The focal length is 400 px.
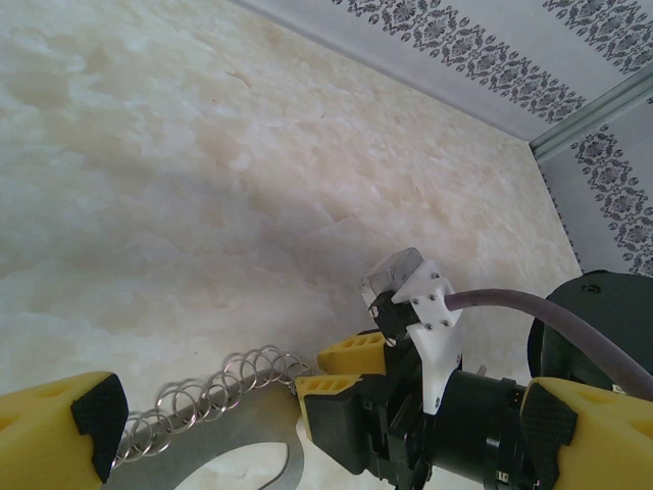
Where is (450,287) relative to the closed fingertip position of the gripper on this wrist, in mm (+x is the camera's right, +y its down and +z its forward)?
(65, -15, 107)

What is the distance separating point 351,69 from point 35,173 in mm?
396

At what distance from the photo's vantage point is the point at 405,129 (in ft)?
1.767

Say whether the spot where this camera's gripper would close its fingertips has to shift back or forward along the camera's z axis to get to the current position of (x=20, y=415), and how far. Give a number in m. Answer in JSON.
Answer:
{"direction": "back", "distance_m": 0.023}

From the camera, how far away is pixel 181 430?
24.5cm

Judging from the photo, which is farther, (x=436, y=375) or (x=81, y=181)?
(x=81, y=181)

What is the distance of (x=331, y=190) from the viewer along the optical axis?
1.341ft

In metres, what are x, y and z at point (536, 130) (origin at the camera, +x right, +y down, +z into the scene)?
(0.429, -0.234, 0.789)

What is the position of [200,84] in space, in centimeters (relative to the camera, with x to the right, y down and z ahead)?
(-11.1, -15.3, 37.2)

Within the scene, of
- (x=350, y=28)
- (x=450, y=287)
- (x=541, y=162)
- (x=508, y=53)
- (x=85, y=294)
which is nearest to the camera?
(x=450, y=287)

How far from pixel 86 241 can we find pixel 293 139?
222 millimetres

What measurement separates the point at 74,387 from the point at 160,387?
0.183 m

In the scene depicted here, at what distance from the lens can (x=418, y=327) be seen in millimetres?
201

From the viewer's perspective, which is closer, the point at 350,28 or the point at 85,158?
the point at 85,158

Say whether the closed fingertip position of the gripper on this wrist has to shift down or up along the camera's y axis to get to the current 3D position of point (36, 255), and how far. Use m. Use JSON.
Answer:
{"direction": "up", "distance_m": 0.030}

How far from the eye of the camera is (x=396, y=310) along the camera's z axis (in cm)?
20.6

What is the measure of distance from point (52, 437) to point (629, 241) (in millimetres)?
847

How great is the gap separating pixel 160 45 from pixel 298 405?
0.336m

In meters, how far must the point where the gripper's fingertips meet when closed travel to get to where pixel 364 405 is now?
0.143

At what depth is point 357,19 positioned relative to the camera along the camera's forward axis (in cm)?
52.7

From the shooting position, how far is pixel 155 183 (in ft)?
1.002

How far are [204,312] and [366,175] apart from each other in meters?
0.249

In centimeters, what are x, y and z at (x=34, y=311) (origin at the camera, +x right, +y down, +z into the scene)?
(-16.5, 3.7, 22.9)

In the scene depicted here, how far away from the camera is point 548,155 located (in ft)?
2.678

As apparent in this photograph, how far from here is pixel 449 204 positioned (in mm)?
520

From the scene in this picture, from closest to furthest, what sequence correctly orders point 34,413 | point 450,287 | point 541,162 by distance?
point 34,413 < point 450,287 < point 541,162

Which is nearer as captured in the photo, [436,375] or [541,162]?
[436,375]
